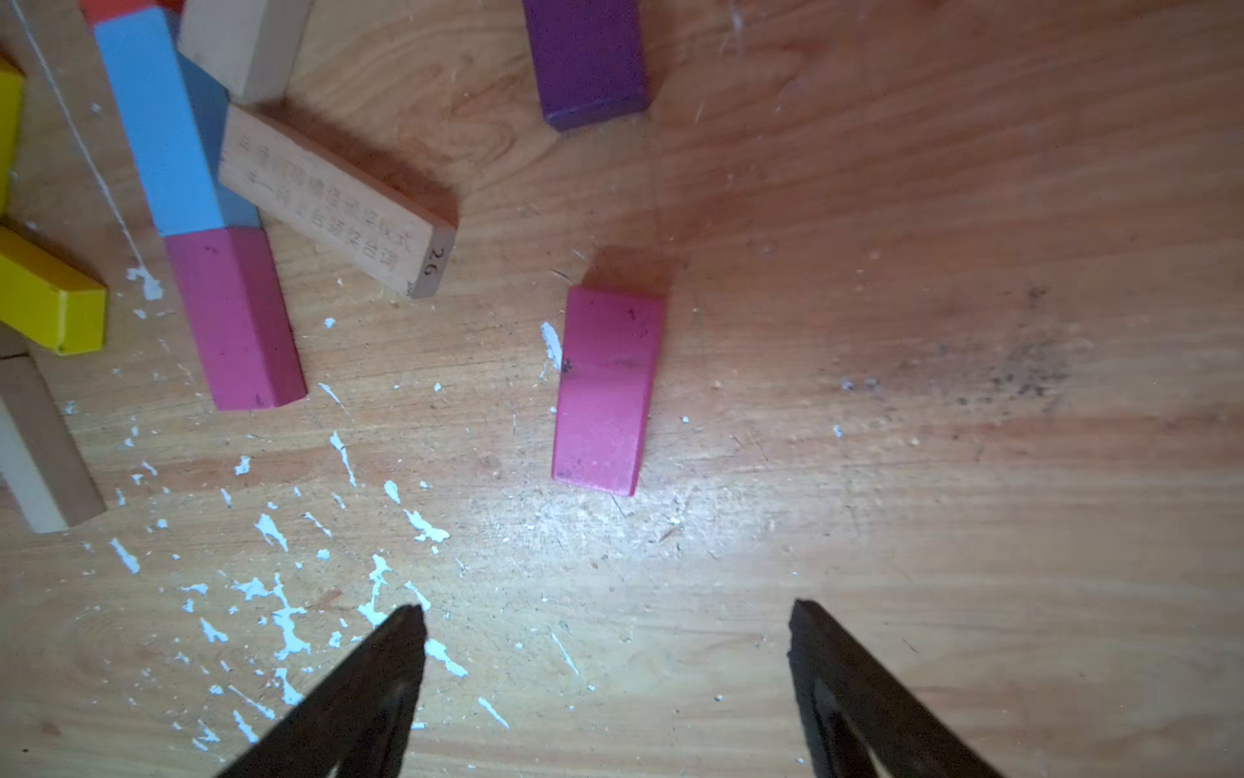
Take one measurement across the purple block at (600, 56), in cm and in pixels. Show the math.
Real size ~ 2.9 cm
Edges: (535, 67), (642, 50)
Size in the image = sqrt((642 - 535)**2 + (67 - 50)**2) = 108 px
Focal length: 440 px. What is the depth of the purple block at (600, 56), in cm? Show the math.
Distance = focal length * real size / size in the image = 440 * 2.9 / 108 = 11.8 cm
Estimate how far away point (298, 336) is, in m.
0.17
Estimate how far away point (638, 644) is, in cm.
17.7
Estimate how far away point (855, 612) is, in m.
0.15
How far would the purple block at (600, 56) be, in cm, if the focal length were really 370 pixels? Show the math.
Distance = focal length * real size / size in the image = 370 * 2.9 / 108 = 9.9 cm
